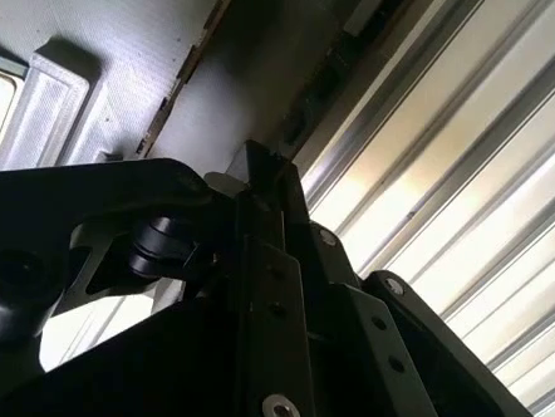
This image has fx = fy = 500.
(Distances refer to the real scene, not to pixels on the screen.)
> need distance pixel (357,334) to pixel (152,29)
Spell it out.
Four inches.
> how much further back is pixel (467,202) compared to pixel (357,334)
Spell it out.
Four inches.
> Find the depth of pixel (113,212). Spell it out.
Four inches.
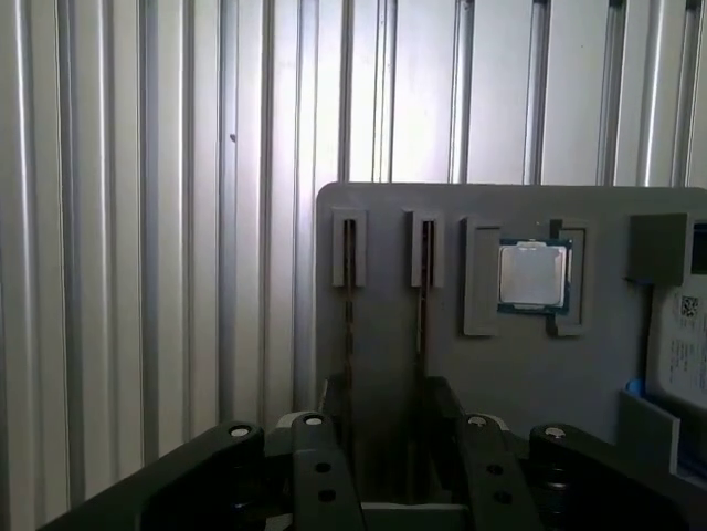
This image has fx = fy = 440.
> need distance pixel (531,328) to pixel (428,96)
Spell it out.
Five inches.
> Find the depth of pixel (531,328). Spell it out.
Nine inches.
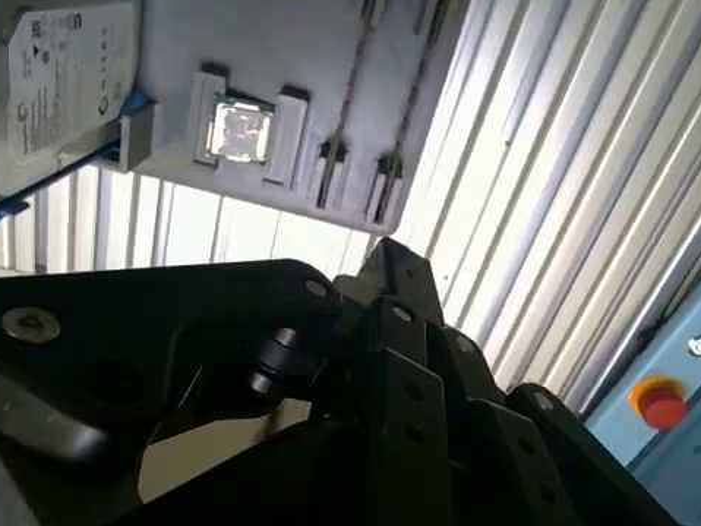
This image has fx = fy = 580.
> need distance pixel (660,257) to pixel (230,315)
Spell it out.
Fourteen inches.
> Find the depth of pixel (230,315). Spell it out.
Four inches.
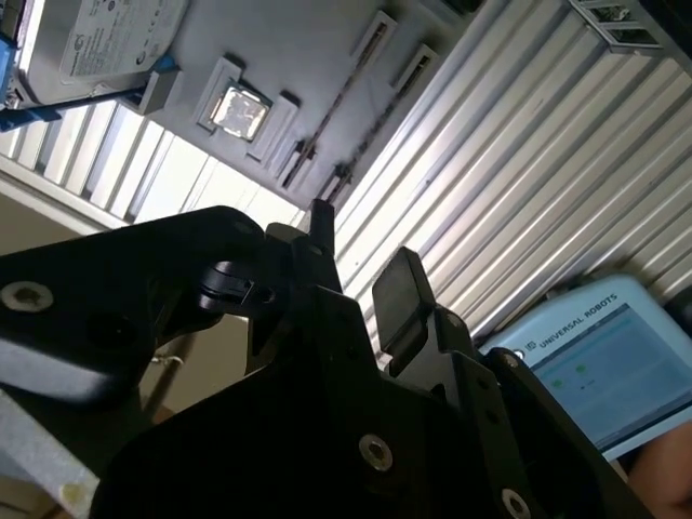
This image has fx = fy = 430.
> need distance pixel (575,325) to pixel (505,238)
Spell it out.
Four inches.
> Find the depth of pixel (403,375). Spell it out.
Five inches.
